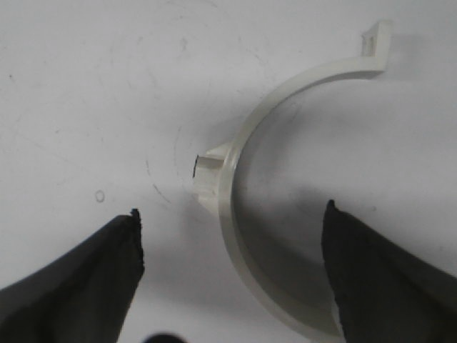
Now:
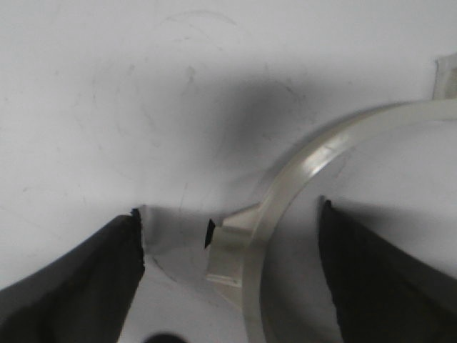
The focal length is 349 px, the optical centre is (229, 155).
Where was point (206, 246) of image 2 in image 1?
[193, 175]
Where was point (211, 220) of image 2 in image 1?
[197, 155]
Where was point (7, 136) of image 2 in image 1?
[44, 91]
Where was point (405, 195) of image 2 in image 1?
[341, 135]
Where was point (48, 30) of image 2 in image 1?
[78, 11]
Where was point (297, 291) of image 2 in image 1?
[262, 209]
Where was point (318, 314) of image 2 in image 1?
[277, 226]
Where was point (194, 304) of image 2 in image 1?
[184, 219]
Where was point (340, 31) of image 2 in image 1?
[294, 13]
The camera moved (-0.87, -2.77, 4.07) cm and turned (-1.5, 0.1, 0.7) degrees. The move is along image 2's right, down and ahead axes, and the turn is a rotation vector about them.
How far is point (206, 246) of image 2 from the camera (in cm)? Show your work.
Same point in image 1: (193, 175)
Lens distortion: small
Corrected for the turn = (193, 175) rotated by (1.5, -0.1, -0.7) degrees = (193, 166)
Shift in y = 166 − 246 = -80 px
Pixels from centre = 166 − 155 = 11 px
Depth = (focal length × move down − pixels from centre × move ahead) ÷ shift = (349 × (-2.77) − 11 × 4.07) ÷ (-80) = (-966.73 − 44.77) ÷ (-80) = -1011.5 ÷ (-80) = 12.6 cm
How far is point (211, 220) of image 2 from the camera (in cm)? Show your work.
Same point in image 1: (197, 155)
Lens distortion: small
Corrected for the turn = (197, 155) rotated by (1.5, -0.1, -0.7) degrees = (196, 146)
Shift in y = 146 − 220 = -74 px
Pixels from centre = 146 − 155 = -9 px
Depth = (focal length × move down − pixels from centre × move ahead) ÷ shift = (349 × (-2.77) − (-9) × 4.07) ÷ (-74) = (-966.73 − (-36.63)) ÷ (-74) = -930.1 ÷ (-74) = 12.6 cm
